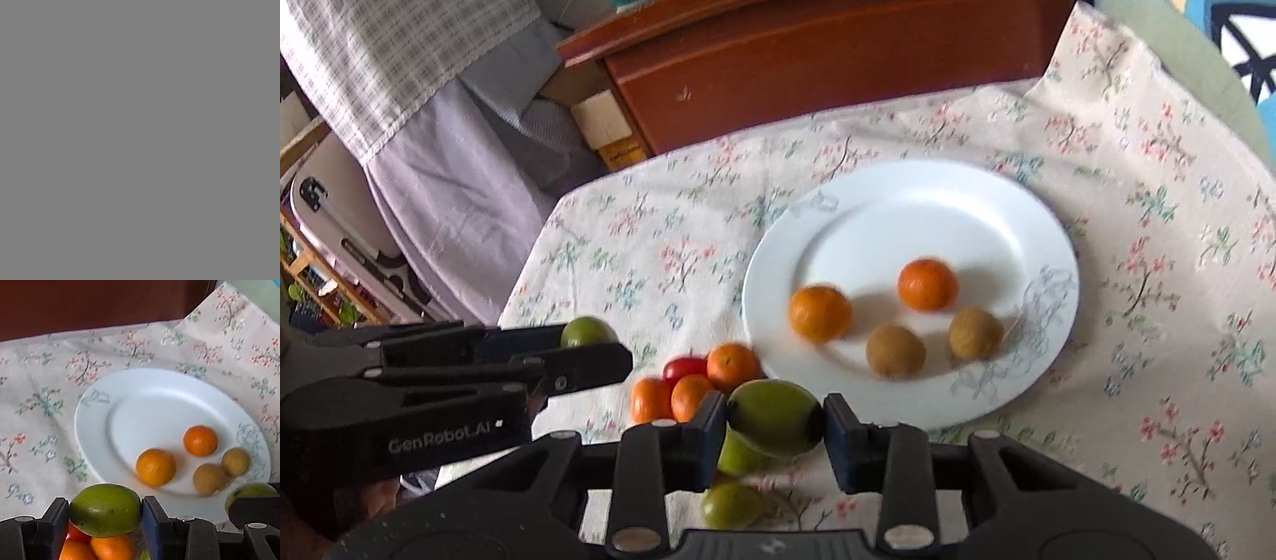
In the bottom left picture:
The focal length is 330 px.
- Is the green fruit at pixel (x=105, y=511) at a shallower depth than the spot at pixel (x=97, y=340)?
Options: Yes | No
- Yes
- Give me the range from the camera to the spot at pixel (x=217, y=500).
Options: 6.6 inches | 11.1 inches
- 11.1 inches
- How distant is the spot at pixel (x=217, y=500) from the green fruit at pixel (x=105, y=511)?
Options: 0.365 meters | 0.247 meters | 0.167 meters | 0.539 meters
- 0.167 meters
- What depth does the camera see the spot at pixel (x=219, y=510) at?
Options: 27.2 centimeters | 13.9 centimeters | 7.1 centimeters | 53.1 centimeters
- 27.2 centimeters
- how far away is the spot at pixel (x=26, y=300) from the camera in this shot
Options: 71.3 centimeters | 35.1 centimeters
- 35.1 centimeters
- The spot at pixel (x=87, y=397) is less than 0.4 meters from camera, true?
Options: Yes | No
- Yes
